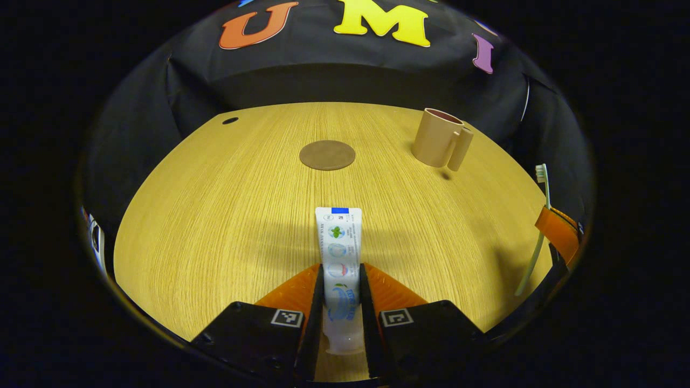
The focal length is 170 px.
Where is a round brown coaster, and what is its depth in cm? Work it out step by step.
Location: (326, 155)
Edges: (299, 155), (354, 155)
Apparent span = 354 − 299 = 55 px
True span ≈ 9.0 cm
Distance = focal length × true span / apparent span = 170 × 9.0 / 55 = 27.8 cm
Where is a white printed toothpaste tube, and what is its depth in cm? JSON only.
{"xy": [338, 220], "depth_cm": 12.5}
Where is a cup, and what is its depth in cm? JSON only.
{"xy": [444, 133], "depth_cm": 21.8}
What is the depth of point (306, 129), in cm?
33.6
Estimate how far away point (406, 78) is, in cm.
43.1
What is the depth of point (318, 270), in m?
0.13
